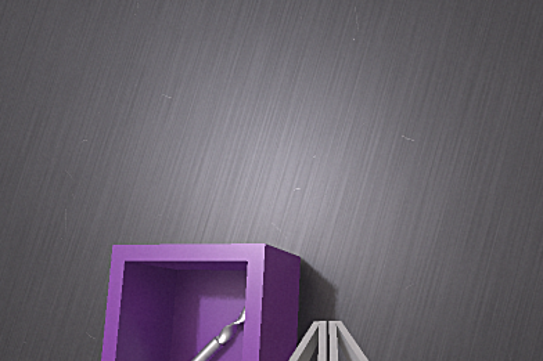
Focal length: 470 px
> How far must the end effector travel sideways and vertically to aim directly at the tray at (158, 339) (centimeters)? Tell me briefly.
Jog 8.9 cm to the left and 5.2 cm down.
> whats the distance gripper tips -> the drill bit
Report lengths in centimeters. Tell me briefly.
Looks like 11.2 cm.
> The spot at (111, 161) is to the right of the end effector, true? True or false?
false
